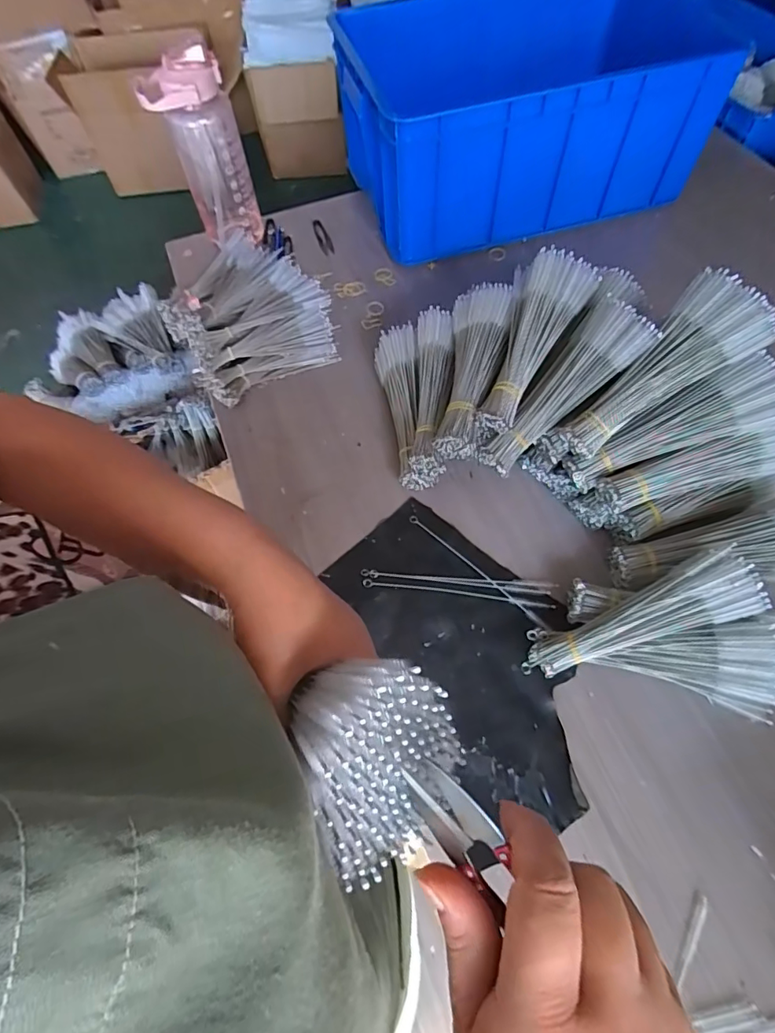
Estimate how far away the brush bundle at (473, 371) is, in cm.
65.5
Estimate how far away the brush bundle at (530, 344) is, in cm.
62.8
